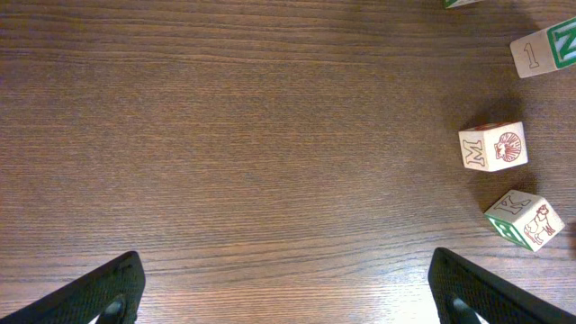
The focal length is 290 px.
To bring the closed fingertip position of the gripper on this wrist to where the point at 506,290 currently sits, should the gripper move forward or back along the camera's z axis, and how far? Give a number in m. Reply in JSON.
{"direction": "back", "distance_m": 0.024}

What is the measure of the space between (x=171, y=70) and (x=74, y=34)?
73mm

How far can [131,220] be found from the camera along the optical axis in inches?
8.77

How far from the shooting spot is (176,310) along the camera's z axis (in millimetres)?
230

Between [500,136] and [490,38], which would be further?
[490,38]

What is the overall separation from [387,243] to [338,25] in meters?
0.176

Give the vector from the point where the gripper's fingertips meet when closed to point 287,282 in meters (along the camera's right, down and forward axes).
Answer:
(0.000, 0.062, 0.139)

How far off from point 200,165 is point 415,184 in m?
0.171

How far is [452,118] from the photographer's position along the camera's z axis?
9.16 inches

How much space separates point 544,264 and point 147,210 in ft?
1.090

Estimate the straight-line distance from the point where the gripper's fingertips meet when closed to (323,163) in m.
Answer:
0.141

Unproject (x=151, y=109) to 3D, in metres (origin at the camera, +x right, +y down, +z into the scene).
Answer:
(-0.103, -0.040, 0.217)

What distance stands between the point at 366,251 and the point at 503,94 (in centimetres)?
16.8

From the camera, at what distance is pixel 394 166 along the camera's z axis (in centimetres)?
23.3

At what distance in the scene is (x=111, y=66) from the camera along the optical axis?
213mm

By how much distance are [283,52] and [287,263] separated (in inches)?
6.46

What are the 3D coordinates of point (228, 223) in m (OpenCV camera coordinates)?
(-0.047, 0.047, 0.228)

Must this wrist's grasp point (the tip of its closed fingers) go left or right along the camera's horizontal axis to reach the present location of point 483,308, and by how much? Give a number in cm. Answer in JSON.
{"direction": "right", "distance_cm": 4.8}

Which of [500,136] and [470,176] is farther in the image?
[470,176]

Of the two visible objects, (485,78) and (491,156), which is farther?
(485,78)

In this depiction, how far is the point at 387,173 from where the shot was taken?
233 millimetres

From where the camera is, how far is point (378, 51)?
225 mm

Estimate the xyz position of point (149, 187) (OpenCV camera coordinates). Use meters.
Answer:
(-0.106, 0.019, 0.222)

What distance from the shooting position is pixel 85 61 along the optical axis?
21.2 cm

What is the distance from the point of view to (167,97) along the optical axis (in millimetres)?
217
